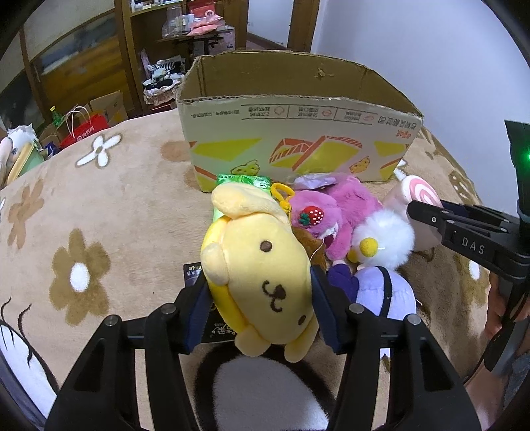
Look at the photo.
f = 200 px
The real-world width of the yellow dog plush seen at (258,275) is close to 0.054 m.
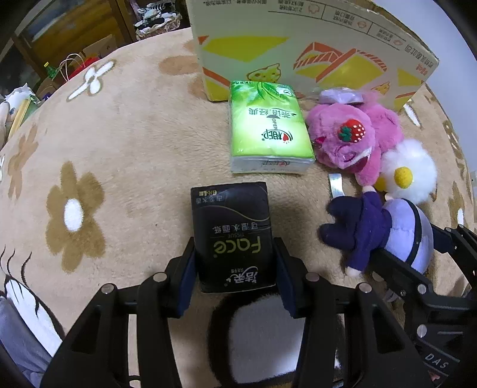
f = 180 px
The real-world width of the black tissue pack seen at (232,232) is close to 0.044 m.
